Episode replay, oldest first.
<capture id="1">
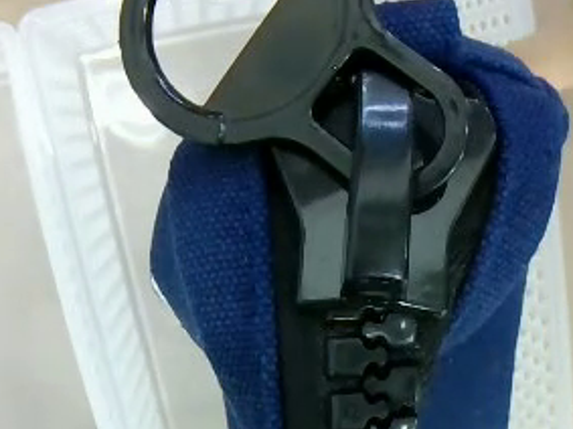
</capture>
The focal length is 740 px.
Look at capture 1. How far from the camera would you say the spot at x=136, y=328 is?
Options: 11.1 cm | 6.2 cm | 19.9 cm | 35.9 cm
35.9 cm
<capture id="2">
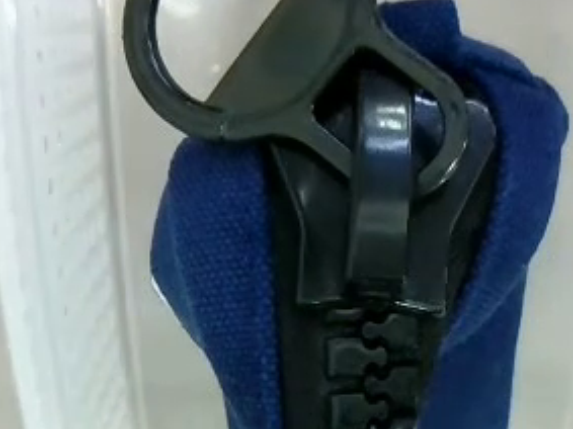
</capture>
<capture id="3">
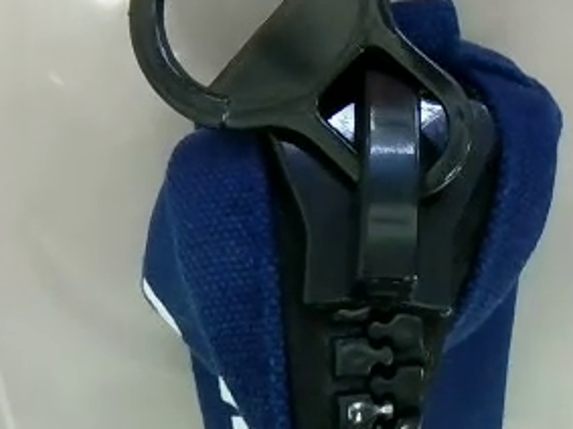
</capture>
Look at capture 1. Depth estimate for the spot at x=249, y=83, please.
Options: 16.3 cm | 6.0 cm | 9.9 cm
9.9 cm
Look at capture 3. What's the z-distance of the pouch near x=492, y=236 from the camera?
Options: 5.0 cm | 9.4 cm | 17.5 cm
9.4 cm
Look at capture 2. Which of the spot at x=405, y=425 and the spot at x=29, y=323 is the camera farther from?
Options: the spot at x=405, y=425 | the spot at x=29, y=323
the spot at x=29, y=323
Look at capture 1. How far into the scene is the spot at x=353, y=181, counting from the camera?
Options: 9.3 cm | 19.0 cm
9.3 cm
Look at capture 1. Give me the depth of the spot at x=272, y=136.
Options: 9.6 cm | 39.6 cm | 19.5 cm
9.6 cm
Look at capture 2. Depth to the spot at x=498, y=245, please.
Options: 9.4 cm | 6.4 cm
9.4 cm
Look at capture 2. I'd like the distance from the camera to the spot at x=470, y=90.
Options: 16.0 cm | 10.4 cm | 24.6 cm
10.4 cm
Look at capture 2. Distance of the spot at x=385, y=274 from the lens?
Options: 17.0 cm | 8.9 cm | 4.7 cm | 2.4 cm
8.9 cm
